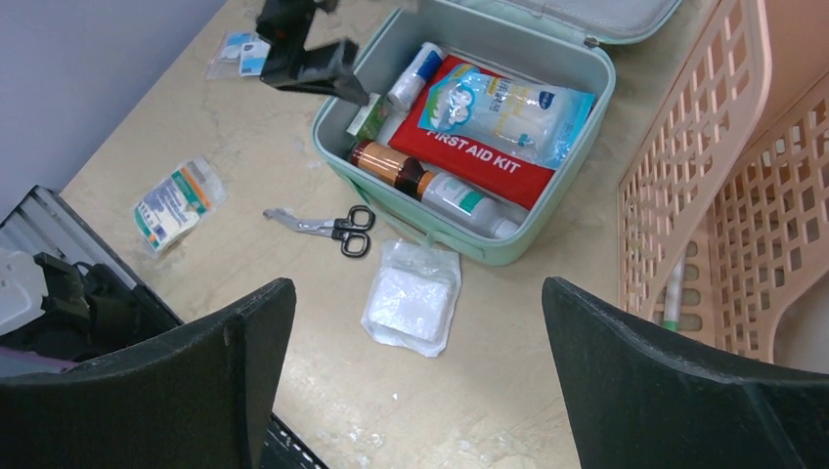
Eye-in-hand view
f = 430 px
If the gripper moves 9.1 centimeters in the direction it points, is it still short of the white bottle at (450, 197), or not? Answer yes or no.
yes
how far sideways is the medicine kit at (534, 39) from the tool tip
Measure in centimeters.
right: 11.6 centimeters
Right or left: which way to slide the gripper toward the white bottle at (450, 197)?
right
Is the gripper more to the left than the brown bottle at (401, 171) is? Answer yes or no.
no
Would the gripper still be short of the medicine kit at (534, 39) after advancing 20 centimeters in the direction it points? Answer yes or no.
yes
